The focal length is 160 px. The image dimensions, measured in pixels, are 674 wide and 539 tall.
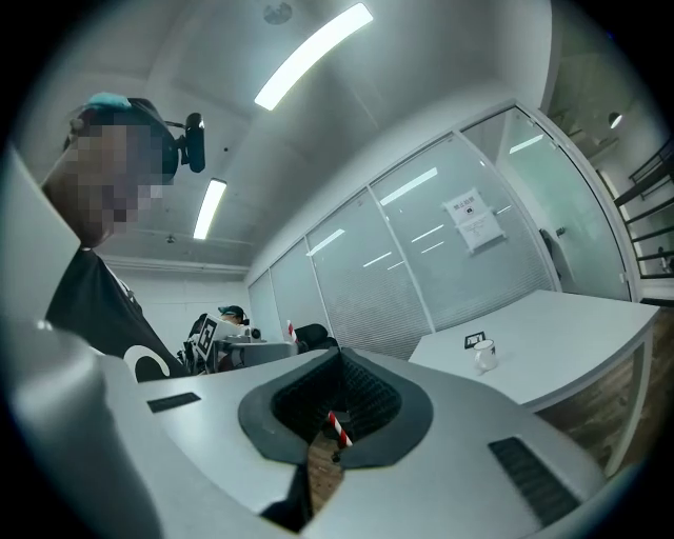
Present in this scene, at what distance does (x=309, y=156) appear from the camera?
231.0cm

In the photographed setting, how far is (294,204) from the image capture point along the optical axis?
8.032 feet

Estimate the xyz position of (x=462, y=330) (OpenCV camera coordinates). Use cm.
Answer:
(86.3, 42.8, 91.4)

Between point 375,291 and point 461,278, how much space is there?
791 mm

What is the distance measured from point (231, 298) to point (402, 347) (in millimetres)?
3415

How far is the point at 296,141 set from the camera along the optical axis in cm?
202.1

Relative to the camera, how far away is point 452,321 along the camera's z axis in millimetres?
1122

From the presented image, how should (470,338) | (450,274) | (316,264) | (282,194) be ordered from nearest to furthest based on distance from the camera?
(470,338)
(450,274)
(316,264)
(282,194)

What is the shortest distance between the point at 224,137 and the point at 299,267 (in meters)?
2.210

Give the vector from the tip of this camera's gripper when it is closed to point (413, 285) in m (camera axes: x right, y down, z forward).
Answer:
(0.663, 0.097, 1.234)

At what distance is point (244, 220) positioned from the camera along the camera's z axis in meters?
2.975

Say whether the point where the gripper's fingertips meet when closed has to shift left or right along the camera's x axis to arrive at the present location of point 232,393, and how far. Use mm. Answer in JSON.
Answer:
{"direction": "left", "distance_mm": 41}

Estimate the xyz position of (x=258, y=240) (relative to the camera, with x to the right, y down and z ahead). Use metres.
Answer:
(-1.706, -0.599, 3.122)

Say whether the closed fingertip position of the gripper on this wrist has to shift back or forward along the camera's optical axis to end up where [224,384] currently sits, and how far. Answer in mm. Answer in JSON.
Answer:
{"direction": "back", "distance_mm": 51}

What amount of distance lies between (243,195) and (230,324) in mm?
3128

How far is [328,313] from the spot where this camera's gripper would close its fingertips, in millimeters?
1859

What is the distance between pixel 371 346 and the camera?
5.039 ft

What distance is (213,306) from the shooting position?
2.729m

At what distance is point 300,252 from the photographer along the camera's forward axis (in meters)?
2.275

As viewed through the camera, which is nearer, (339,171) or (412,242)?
(412,242)

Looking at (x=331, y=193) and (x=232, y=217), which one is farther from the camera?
(x=232, y=217)

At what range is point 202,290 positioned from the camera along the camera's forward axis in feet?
8.953

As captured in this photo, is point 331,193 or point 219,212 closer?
point 331,193

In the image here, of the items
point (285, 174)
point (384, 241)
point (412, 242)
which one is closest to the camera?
point (412, 242)

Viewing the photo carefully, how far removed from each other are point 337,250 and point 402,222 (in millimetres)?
799

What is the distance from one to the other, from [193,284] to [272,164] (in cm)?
285.1

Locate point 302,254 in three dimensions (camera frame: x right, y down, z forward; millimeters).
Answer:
(-527, -211, 2246)
